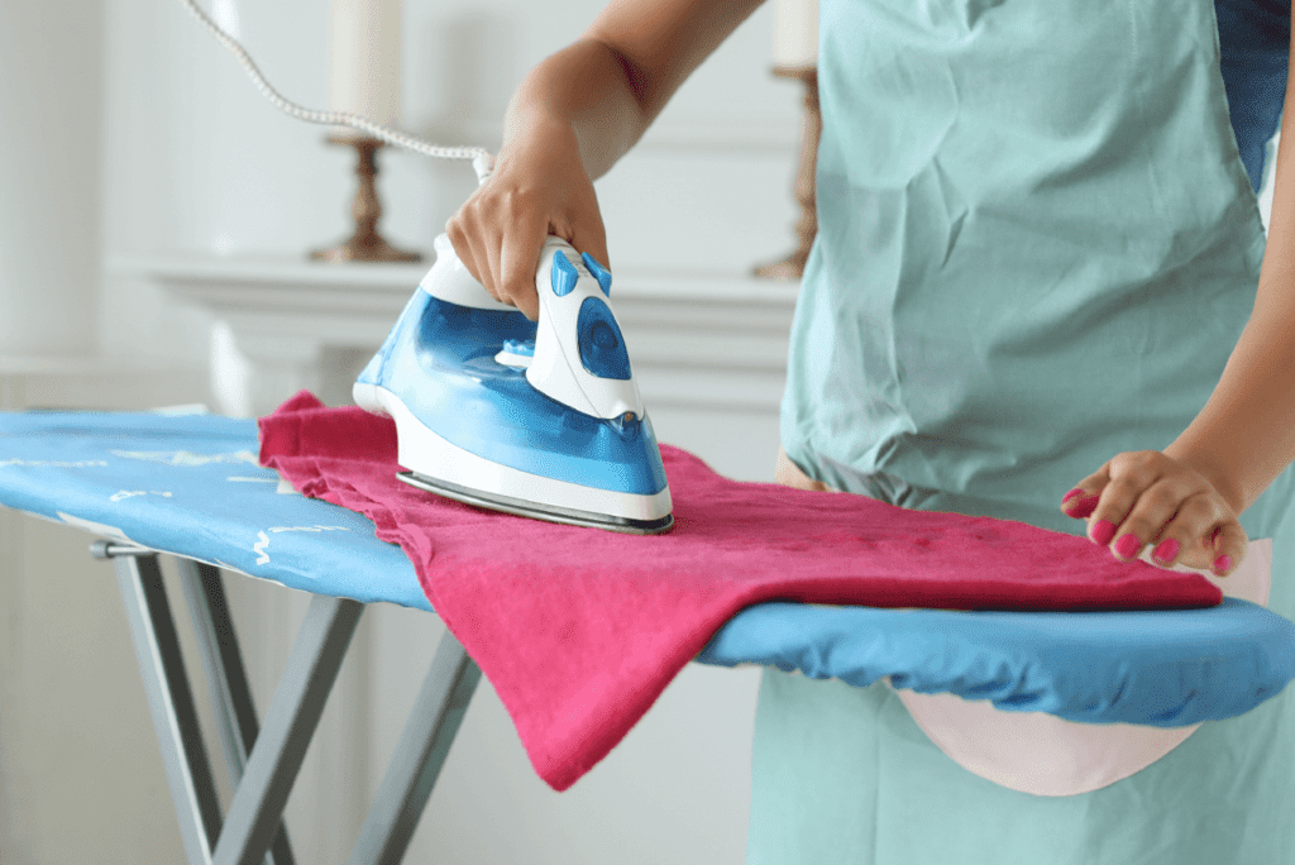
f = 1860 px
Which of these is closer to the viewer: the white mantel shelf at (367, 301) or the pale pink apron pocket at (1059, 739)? the pale pink apron pocket
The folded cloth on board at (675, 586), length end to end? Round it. 0.6 m
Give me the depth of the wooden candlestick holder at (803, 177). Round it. 2.1 m
